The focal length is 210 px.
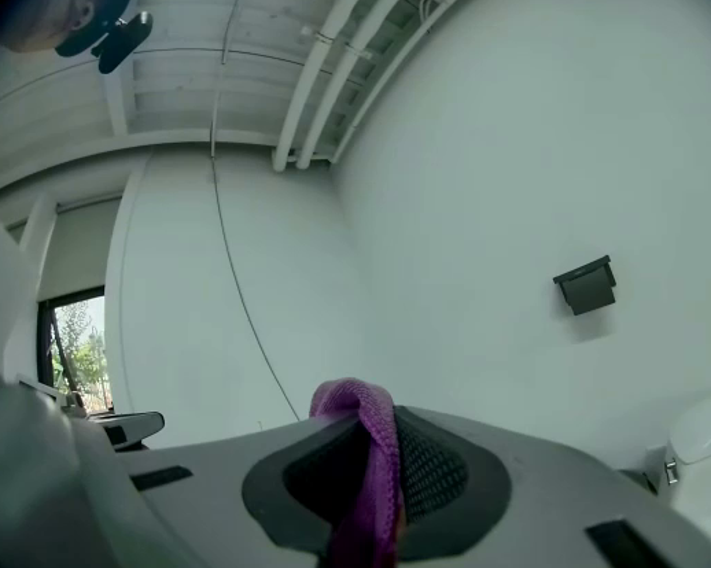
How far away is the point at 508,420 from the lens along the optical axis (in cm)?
66.0

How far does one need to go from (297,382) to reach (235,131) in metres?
1.71

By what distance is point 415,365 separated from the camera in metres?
1.14

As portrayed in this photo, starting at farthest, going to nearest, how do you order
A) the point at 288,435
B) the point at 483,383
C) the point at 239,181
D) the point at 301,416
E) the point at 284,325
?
the point at 239,181
the point at 284,325
the point at 301,416
the point at 483,383
the point at 288,435

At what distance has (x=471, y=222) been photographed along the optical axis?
31.25 inches

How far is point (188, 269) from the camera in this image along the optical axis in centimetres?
98.6

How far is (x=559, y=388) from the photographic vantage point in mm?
498

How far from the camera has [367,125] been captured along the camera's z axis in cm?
131.3

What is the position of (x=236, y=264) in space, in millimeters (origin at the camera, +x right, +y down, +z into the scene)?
(-675, -120, 1120)

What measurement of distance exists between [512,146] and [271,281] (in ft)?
4.36

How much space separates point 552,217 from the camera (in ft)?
1.71

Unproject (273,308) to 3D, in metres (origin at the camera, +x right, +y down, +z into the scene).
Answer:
(-0.453, 0.128, 1.119)

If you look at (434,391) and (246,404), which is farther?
(434,391)

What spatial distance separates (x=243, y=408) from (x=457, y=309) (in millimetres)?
1124

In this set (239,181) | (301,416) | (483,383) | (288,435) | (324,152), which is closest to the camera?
(288,435)

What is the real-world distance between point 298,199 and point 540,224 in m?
1.49

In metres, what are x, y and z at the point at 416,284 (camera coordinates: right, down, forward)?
(0.329, 0.001, 1.086)

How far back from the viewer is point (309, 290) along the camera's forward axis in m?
1.26

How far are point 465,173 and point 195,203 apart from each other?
1.53 m

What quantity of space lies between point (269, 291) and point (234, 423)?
701 millimetres

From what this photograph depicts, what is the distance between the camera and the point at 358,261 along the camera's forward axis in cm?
151.7

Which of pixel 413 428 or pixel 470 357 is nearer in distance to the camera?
pixel 413 428

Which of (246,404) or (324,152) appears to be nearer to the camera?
(246,404)
